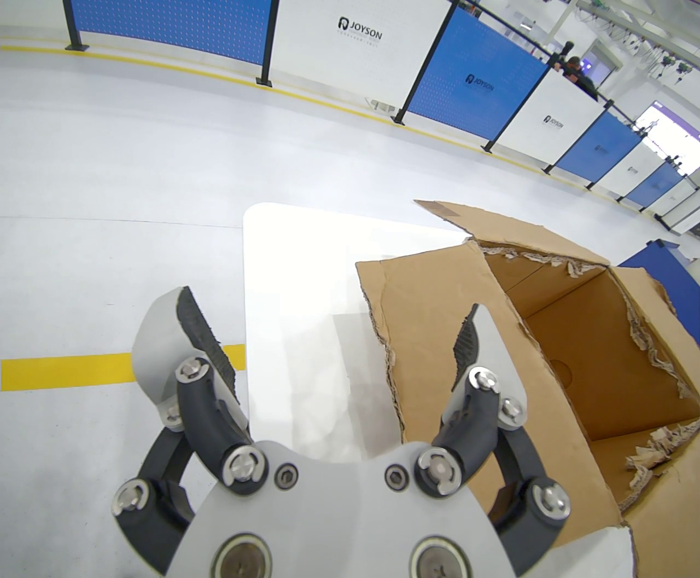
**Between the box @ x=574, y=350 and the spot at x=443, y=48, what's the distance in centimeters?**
Approx. 304.7 centimetres

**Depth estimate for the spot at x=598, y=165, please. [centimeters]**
Approx. 413.0 centimetres

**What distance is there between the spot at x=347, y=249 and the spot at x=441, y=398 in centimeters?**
Approx. 28.4 centimetres

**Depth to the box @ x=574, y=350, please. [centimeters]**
Approx. 41.0 centimetres

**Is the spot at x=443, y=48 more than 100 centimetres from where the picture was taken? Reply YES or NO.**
YES

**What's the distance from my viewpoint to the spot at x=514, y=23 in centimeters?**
Approx. 235.8 centimetres

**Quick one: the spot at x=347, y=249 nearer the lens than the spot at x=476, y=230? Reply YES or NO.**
NO

